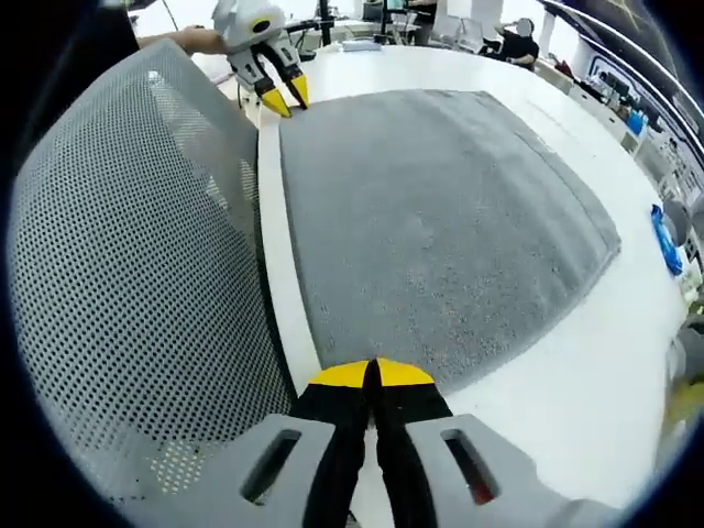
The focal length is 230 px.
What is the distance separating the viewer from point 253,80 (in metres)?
0.205

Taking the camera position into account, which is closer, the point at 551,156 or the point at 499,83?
the point at 551,156

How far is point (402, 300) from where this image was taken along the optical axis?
142 millimetres

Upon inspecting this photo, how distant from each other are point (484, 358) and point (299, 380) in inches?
4.50

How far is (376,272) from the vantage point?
152mm

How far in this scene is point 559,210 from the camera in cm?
18.2

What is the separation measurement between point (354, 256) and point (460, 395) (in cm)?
11.4

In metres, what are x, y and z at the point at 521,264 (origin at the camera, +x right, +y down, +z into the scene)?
(0.122, 0.006, 0.151)

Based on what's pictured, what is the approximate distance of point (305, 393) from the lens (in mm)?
73

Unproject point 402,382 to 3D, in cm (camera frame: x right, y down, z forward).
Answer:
(1.5, 5.0, 8.2)

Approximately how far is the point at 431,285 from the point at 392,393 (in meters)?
0.084

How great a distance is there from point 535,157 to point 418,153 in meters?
0.176

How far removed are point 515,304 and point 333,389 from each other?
0.133 m

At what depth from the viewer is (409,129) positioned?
23.2 centimetres

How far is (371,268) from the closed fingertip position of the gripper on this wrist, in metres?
0.054

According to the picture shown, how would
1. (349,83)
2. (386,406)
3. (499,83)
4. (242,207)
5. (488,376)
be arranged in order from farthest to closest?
1. (499,83)
2. (349,83)
3. (242,207)
4. (488,376)
5. (386,406)

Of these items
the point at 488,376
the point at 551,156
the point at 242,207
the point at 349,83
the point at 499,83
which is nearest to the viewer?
the point at 488,376

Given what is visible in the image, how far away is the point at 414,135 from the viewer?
8.86 inches

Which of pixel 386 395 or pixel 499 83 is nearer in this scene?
pixel 386 395

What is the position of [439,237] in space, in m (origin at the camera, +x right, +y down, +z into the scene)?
(0.054, -0.014, 0.162)

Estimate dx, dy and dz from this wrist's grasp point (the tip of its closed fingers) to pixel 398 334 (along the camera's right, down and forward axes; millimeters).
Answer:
(9, -9, 5)

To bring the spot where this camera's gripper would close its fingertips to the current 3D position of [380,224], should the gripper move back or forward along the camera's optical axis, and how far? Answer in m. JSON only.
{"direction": "forward", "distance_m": 0.040}

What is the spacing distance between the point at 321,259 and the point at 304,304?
0.110 feet

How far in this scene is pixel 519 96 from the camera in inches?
14.28

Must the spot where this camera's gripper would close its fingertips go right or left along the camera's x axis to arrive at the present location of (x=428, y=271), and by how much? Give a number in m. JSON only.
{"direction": "right", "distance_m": 0.031}

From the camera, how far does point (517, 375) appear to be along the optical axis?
0.376 feet

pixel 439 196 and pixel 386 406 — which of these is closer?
pixel 386 406
